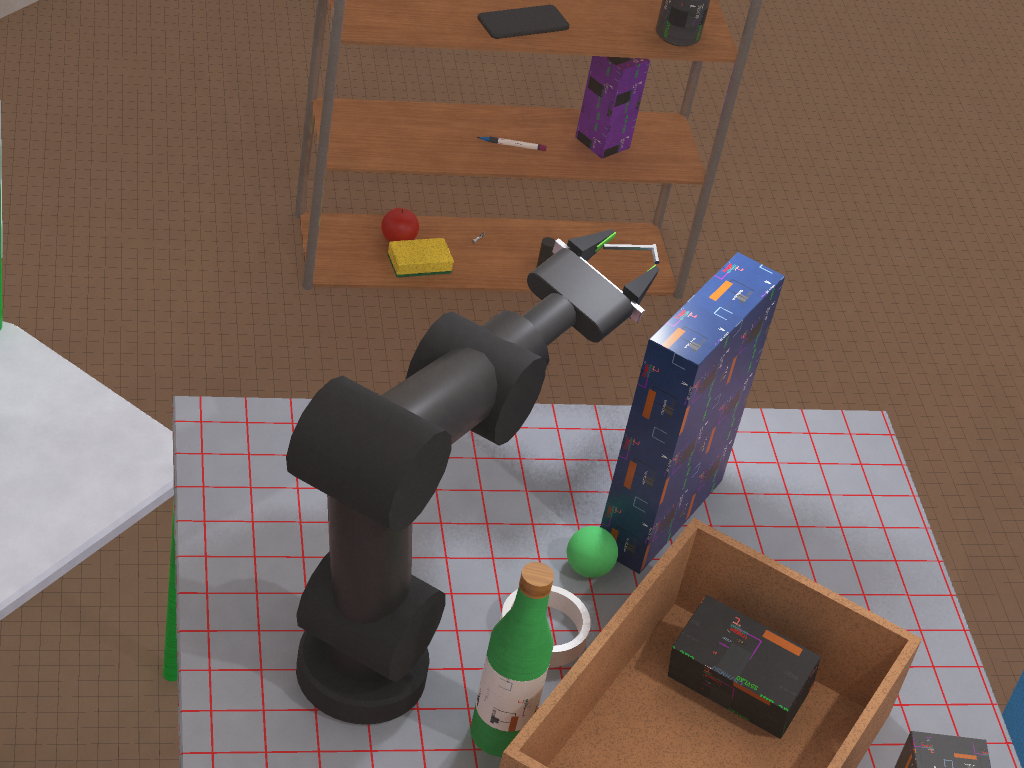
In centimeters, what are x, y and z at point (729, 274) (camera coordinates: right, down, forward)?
(22.5, -11.3, 215.9)

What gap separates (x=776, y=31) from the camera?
4.830m

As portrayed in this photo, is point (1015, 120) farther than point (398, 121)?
Yes

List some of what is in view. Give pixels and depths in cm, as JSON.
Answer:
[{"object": "box", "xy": [688, 408], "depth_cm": 208.8}]

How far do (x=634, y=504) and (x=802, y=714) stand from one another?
0.276 meters

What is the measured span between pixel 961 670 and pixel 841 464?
312 millimetres

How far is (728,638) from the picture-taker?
2.092 metres

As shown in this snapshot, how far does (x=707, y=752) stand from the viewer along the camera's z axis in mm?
2074

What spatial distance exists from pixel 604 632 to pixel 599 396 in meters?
1.797

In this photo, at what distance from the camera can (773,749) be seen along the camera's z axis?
209.0cm

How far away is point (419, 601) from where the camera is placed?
1971mm

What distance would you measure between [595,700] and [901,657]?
0.999ft

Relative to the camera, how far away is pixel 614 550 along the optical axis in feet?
7.235

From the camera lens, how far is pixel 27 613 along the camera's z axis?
322.1 centimetres

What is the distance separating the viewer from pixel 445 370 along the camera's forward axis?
6.503 feet

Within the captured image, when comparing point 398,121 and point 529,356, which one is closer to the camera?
point 529,356

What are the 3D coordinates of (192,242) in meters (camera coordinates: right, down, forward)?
(-0.603, -0.267, 3.943)

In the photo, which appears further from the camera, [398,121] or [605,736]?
[398,121]
